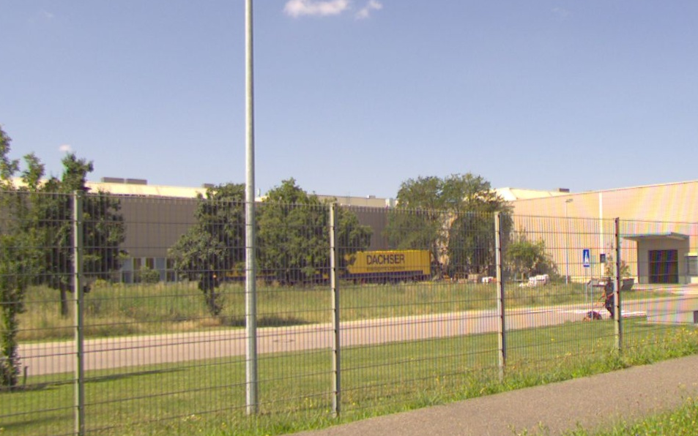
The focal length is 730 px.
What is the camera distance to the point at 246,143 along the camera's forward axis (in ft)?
32.5

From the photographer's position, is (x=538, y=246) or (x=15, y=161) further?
(x=15, y=161)

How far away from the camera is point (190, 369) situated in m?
15.2

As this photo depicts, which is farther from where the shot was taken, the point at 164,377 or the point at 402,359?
the point at 402,359

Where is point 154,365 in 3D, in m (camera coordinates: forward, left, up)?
(17.34, 4.58, -3.38)

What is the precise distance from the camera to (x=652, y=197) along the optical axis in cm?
7688

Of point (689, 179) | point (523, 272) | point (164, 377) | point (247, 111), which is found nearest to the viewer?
point (523, 272)

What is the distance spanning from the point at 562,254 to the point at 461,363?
5.74m

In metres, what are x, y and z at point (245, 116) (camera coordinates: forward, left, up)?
(10.02, 1.39, 1.33)

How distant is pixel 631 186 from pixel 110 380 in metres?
74.7

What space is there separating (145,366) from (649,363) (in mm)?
12010

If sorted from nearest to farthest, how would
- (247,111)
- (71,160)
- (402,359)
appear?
(247,111) → (402,359) → (71,160)

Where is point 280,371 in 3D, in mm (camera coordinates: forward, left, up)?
(14244, 1335, -2900)

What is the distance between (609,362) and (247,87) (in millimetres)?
5961

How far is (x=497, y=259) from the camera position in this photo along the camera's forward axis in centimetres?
863

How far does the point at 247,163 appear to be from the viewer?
9.86 metres

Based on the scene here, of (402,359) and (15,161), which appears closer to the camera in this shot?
(15,161)

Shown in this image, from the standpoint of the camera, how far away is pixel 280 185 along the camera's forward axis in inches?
2430

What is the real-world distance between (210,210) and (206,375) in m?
17.1

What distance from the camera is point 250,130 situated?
9999mm

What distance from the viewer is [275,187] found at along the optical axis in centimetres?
6167

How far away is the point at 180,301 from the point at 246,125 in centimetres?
3055

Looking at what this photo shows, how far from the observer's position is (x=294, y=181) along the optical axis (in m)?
61.8
